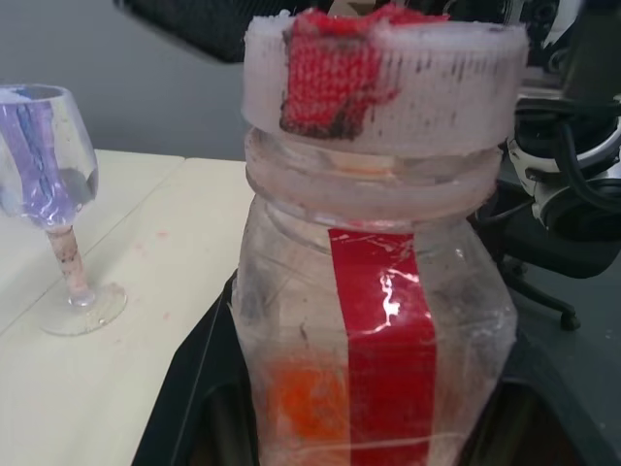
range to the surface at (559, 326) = 1005 mm
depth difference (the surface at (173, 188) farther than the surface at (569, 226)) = 272 mm
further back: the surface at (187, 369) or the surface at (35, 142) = the surface at (35, 142)
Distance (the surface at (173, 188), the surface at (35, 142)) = 300 mm
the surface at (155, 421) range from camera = 57 mm
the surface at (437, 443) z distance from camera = 61 mm
